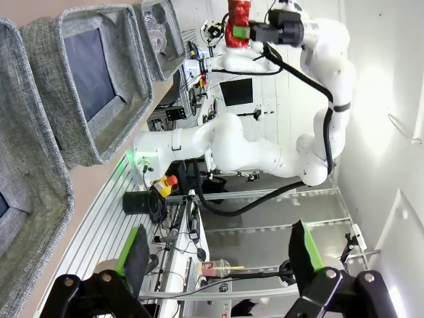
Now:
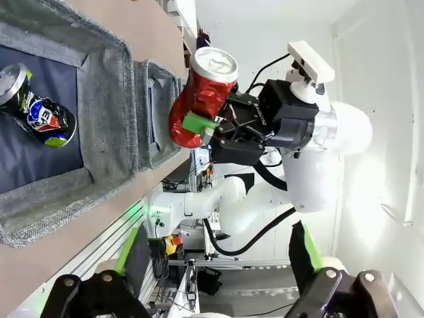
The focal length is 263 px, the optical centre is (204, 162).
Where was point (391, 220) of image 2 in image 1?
[399, 134]
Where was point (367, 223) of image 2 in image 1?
[373, 131]
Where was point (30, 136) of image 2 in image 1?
out of view
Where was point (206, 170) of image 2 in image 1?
[199, 81]
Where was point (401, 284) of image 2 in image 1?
[407, 203]
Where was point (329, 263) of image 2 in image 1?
on the gripper
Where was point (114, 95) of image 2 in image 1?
[12, 99]
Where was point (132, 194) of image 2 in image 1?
[97, 178]
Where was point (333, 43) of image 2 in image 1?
out of view
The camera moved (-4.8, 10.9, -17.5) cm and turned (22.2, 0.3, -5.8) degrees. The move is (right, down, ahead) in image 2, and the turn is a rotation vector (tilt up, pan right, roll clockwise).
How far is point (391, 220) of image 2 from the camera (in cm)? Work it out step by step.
Match in image 1: (399, 134)
Lens distortion: too large to triangulate
Depth by eye ≈ 202.8 cm
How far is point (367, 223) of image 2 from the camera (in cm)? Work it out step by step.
Match in image 1: (373, 131)
Lens distortion: too large to triangulate
Depth by eye ≈ 254.7 cm
